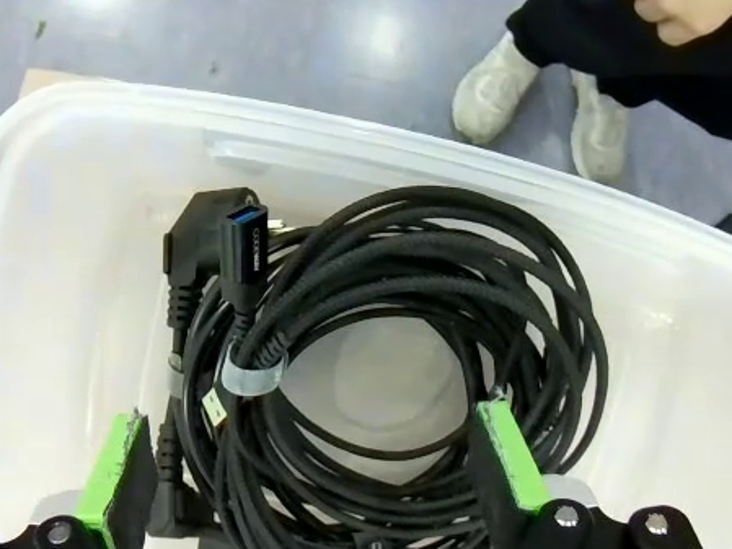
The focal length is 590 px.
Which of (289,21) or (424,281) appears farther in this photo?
(289,21)

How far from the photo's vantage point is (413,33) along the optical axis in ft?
3.78

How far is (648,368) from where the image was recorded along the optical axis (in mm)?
288

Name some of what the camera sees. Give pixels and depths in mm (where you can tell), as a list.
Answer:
- cables (413, 365)
- small pale tie (251, 375)
- bin (39, 201): 189 mm
- blue-tipped plug (245, 238): 226 mm

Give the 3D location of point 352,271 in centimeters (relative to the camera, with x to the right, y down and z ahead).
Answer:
(-0.5, -0.1, 21.5)

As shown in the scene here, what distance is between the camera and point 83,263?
24.5 cm

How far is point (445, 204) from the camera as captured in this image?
0.21 m

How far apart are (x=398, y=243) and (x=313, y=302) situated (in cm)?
3.8

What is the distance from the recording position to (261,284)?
0.741ft

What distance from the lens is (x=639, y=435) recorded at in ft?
0.95

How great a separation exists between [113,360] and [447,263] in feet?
0.54

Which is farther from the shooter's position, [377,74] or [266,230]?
[377,74]

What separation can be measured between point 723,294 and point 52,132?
27.3 centimetres

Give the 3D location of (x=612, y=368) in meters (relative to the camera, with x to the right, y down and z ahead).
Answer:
(0.130, 0.049, 0.291)

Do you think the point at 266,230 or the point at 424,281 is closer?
the point at 424,281

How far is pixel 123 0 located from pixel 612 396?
1242 millimetres

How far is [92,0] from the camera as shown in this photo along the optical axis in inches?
43.70

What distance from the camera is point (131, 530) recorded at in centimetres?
10.7
